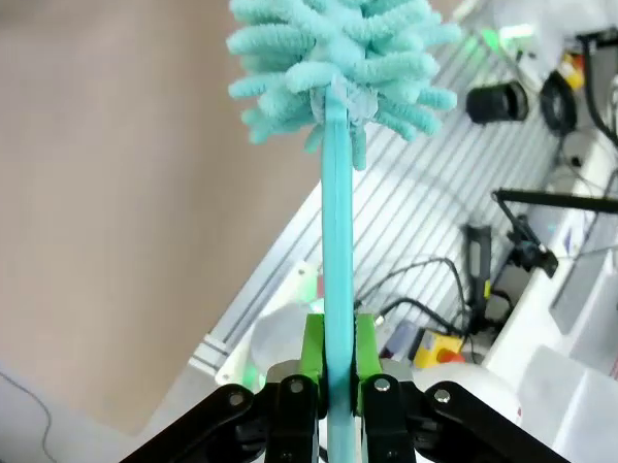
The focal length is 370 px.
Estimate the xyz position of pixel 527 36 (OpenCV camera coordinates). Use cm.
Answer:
(44.6, -40.2, 60.1)

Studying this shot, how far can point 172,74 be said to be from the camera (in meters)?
0.35

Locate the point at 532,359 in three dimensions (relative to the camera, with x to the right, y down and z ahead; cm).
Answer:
(38.6, 22.2, 54.0)

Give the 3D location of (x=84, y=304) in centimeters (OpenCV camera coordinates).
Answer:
(-24.5, 7.9, 35.2)

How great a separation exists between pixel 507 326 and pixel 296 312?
43.5 cm

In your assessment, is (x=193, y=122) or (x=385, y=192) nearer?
(x=193, y=122)

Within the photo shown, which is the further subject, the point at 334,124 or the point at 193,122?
the point at 193,122

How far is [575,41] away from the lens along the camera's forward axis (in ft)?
1.90

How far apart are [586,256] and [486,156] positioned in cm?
36.9

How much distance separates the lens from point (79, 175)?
0.33 metres

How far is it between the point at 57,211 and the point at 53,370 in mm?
188

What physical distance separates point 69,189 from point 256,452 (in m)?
0.34

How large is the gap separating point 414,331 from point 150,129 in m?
0.57

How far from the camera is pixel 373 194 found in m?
0.62

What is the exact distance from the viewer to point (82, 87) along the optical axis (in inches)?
12.47

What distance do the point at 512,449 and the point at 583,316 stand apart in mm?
971

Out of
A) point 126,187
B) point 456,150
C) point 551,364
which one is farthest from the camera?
point 456,150

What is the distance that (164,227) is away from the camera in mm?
374

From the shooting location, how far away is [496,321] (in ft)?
2.34

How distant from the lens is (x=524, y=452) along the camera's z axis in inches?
2.71

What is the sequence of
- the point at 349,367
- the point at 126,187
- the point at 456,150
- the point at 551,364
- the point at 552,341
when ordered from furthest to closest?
the point at 552,341 > the point at 456,150 > the point at 551,364 > the point at 126,187 > the point at 349,367

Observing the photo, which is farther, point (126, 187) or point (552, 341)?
point (552, 341)

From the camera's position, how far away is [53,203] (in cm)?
32.5
